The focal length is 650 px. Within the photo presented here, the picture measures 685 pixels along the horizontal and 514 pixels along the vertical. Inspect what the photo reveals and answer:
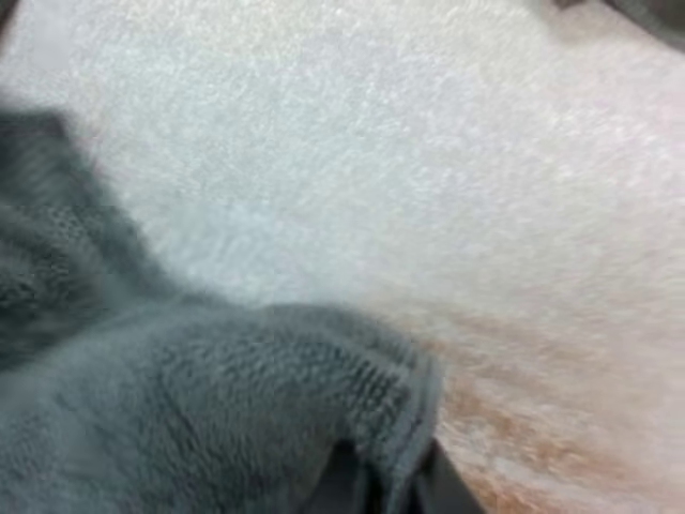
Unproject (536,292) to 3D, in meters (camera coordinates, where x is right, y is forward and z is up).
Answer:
(0.110, 0.384, -0.015)

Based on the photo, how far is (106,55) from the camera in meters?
0.430

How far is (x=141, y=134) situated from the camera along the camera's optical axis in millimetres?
416

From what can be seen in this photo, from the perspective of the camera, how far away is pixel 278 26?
43.0 centimetres

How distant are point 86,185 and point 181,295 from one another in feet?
0.303

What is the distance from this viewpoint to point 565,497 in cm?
36.0

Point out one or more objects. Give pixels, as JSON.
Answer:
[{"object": "stretched towel", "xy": [215, 406]}]

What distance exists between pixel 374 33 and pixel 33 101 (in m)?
0.224

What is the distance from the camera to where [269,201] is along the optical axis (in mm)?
403

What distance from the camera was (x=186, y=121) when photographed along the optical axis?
41.7 cm

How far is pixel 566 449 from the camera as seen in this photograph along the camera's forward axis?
1.197 ft

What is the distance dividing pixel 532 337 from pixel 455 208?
0.089 m

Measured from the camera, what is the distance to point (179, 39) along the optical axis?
0.431 meters

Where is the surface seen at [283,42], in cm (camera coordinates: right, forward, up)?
(-4.4, 42.7, 14.7)

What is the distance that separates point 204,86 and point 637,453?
0.340 metres
